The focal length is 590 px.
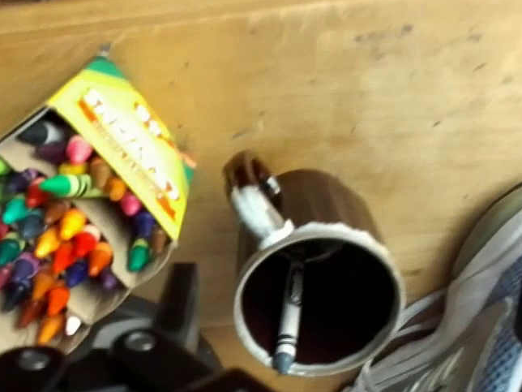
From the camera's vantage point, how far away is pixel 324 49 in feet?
0.970

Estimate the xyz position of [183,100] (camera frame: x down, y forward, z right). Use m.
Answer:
(-0.049, 0.305, -0.040)

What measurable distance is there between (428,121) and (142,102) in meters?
0.147

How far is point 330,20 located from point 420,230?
12.8cm

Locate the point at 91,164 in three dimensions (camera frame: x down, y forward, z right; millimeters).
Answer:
(-12, 228, -65)

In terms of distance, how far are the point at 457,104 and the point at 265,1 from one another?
11.1cm

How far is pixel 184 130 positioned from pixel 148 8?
6.2 cm

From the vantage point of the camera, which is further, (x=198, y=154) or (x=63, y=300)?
(x=198, y=154)

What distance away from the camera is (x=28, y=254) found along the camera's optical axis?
0.219 metres

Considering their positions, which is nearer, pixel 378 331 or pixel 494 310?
pixel 378 331

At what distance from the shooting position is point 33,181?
0.216 metres

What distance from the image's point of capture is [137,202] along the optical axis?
0.233 metres

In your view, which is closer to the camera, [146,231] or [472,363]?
[146,231]

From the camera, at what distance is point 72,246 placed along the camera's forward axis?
0.225 metres

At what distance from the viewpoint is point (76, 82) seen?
247mm

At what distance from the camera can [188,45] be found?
29.4 cm

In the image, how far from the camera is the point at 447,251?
1.132 ft
